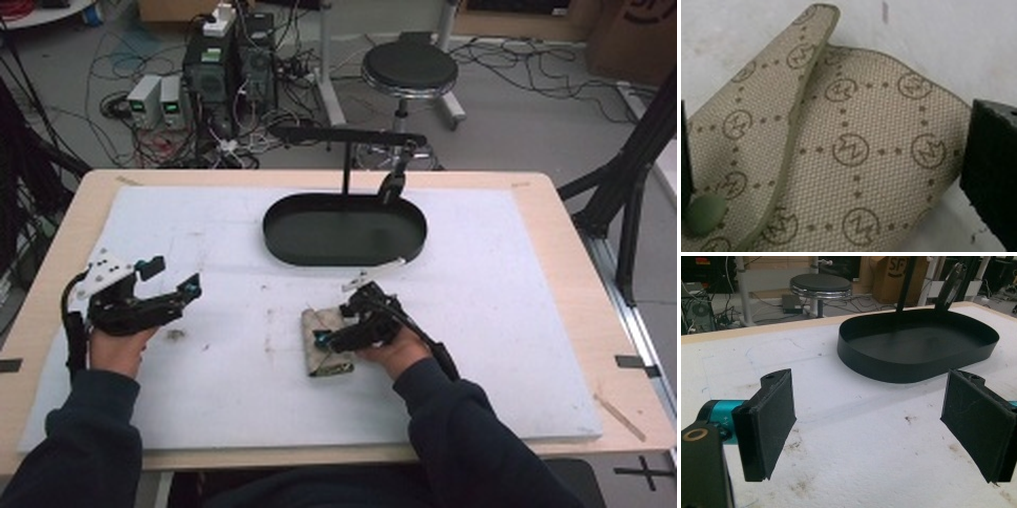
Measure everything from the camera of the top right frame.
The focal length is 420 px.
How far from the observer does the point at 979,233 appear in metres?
0.109

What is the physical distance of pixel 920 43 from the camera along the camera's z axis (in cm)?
13.6

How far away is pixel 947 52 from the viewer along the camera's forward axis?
0.134m

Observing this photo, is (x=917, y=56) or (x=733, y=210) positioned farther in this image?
(x=917, y=56)

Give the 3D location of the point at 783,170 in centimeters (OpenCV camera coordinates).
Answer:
(-1.5, 1.0, 9.5)

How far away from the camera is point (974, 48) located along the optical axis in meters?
0.134

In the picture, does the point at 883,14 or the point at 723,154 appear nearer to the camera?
the point at 723,154

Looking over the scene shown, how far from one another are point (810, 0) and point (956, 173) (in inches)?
3.23

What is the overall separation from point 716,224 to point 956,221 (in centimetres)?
6.0

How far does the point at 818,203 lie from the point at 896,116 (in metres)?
0.028

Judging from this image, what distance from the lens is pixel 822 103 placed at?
0.340ft

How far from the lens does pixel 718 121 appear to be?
0.346 ft

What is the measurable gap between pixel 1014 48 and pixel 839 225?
79 millimetres

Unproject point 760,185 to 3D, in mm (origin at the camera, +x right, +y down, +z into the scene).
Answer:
(-20, 14, 94)

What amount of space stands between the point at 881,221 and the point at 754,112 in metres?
0.040

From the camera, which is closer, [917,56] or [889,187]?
[889,187]

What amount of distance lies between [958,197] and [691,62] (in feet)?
0.316

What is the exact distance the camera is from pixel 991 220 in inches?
3.56

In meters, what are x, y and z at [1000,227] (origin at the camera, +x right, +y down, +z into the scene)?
(0.030, 0.021, 0.087)

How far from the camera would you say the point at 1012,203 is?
0.083 meters

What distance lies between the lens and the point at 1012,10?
139mm
